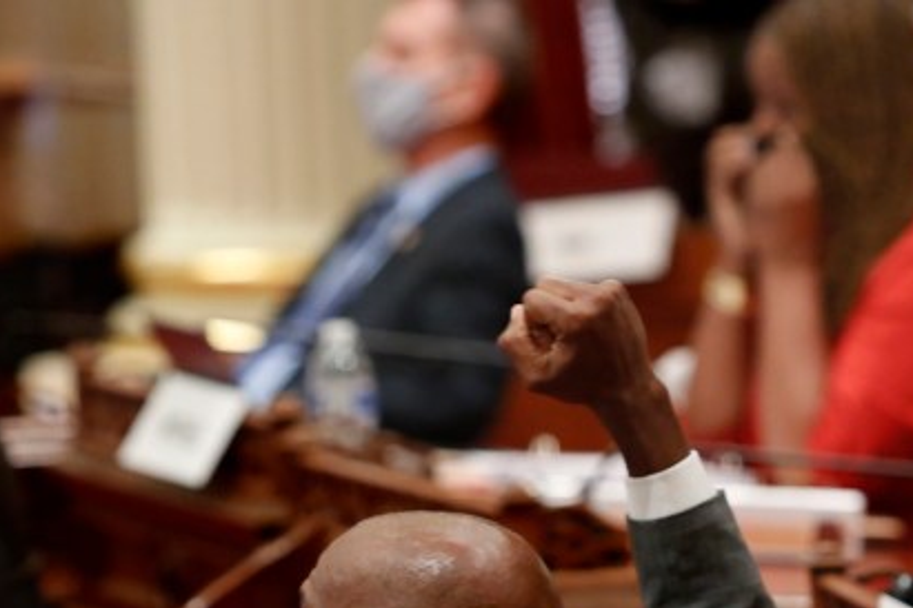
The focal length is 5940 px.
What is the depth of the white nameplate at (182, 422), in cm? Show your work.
Endpoints: (213, 380), (157, 479)
Physical size ≈ 17.6 cm
Apparent size = √((213 − 157)² + (479 − 380)²) = 114 px
Distance = focal length × physical size ÷ apparent size = 5940 × 17.6 ÷ 114 = 917.1 cm
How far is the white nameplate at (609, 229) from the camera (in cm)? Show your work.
Endpoints: (525, 247), (676, 231)
Physical size ≈ 34.9 cm
Apparent size = √((676 − 525)² + (247 − 231)²) = 152 px
Distance = focal length × physical size ÷ apparent size = 5940 × 34.9 ÷ 152 = 1363.9 cm
